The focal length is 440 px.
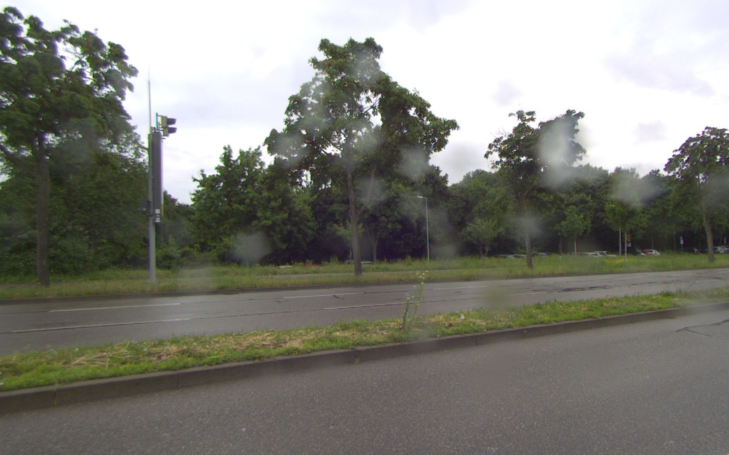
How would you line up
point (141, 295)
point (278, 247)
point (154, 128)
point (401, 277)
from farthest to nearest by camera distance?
point (278, 247) > point (401, 277) > point (154, 128) > point (141, 295)

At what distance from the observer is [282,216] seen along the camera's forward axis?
37.9 m

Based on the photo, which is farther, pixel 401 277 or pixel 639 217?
pixel 639 217

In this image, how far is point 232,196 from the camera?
3657 centimetres

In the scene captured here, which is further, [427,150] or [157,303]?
[427,150]

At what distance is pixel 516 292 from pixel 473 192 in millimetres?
39275

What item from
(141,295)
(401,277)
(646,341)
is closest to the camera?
(646,341)

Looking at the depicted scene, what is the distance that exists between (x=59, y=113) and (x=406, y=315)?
14257 millimetres

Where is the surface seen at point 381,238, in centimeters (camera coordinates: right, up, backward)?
(181, -115, -4634)

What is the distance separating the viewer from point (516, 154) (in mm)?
26930

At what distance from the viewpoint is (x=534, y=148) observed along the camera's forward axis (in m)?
23.8

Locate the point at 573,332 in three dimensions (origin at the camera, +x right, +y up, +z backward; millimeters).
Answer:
(3330, -1603, -6763)

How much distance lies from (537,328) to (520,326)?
0.41 meters

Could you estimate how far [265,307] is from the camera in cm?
1037

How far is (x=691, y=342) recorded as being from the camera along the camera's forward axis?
6.36m

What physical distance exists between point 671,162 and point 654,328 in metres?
41.8

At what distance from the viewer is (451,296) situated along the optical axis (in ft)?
40.1

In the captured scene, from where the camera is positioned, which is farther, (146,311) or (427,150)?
(427,150)

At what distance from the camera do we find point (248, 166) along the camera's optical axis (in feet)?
121

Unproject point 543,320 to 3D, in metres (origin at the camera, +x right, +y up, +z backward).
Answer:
(3.05, -1.52, -7.25)

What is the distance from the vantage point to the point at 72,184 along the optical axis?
72.8 feet

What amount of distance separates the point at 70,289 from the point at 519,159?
875 inches

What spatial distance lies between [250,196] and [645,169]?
6522cm
